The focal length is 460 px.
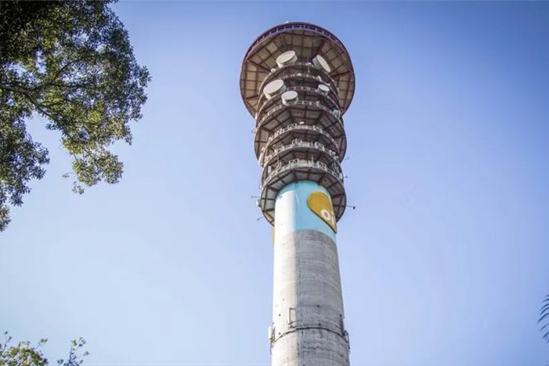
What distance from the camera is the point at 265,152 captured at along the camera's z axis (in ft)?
134

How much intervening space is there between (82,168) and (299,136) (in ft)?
70.2

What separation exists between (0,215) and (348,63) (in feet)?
122

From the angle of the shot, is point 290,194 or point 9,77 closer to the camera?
point 9,77

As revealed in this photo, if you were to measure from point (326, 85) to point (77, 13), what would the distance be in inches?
1093

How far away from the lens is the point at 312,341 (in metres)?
27.4

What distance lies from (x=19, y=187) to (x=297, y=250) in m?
18.0

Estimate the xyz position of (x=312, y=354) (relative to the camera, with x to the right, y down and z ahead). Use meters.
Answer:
(2.24, 10.00, 26.88)

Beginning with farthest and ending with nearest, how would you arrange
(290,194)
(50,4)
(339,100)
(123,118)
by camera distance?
1. (339,100)
2. (290,194)
3. (123,118)
4. (50,4)

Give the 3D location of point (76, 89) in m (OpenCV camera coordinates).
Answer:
(-8.77, -4.15, 20.36)

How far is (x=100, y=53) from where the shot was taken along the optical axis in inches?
791

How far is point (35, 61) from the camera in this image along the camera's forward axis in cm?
1894

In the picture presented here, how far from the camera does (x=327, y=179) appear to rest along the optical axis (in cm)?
3753

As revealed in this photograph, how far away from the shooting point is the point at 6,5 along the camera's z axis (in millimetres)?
15969

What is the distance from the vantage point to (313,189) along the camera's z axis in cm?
3622

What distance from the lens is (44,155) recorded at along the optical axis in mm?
20562

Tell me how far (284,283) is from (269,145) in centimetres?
1409

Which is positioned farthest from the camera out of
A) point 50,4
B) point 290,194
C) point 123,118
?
point 290,194

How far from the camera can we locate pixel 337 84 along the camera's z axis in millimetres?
49594

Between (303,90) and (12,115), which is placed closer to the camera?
(12,115)

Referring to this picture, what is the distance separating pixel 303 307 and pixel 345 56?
95.2 ft

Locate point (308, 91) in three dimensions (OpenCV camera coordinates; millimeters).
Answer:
(3058, -8326, 41969)
